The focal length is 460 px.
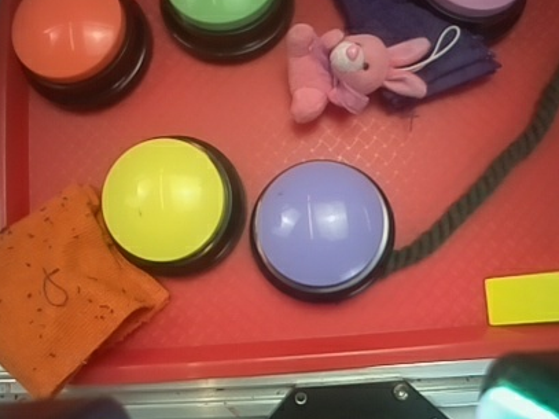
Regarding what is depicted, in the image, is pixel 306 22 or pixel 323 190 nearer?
pixel 323 190

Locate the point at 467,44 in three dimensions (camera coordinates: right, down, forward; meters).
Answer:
(0.114, -0.102, 0.277)

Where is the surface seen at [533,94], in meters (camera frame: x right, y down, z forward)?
(0.168, -0.079, 0.294)

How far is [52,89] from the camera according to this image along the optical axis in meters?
0.297

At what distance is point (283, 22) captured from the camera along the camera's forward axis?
0.994 feet

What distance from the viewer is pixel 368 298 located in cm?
27.9

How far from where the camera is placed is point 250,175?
0.297 metres

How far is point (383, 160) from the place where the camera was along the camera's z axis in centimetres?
29.3

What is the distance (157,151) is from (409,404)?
0.679 ft

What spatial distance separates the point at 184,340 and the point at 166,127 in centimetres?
13.8

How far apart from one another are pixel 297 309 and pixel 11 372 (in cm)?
17.3

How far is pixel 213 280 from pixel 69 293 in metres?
0.083

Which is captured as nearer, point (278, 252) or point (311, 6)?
point (278, 252)

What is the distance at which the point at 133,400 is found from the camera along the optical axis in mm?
280

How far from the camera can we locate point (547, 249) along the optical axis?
27.7 cm

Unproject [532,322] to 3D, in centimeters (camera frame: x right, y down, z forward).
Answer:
(15.5, 6.8, 25.9)

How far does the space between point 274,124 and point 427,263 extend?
0.133 meters

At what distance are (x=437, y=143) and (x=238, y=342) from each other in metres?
0.181

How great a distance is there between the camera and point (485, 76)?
296 mm

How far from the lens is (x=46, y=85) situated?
297 millimetres

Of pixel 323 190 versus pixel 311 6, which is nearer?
pixel 323 190
